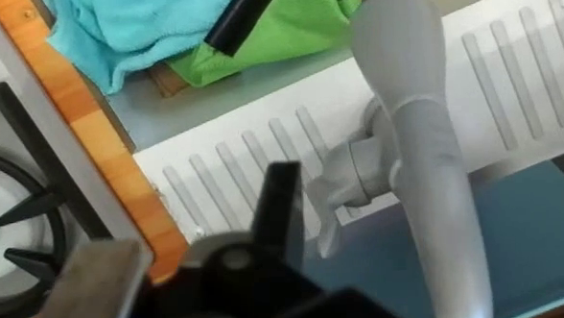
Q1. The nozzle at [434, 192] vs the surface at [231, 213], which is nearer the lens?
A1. nozzle at [434, 192]

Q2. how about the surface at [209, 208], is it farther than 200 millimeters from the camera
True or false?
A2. True

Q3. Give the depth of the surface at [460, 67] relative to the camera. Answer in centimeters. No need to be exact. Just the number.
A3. 40

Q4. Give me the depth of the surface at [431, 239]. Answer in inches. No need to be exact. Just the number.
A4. 8

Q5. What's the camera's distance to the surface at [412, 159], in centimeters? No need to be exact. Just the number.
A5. 21

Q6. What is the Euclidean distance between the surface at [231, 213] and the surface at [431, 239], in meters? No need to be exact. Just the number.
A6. 0.27

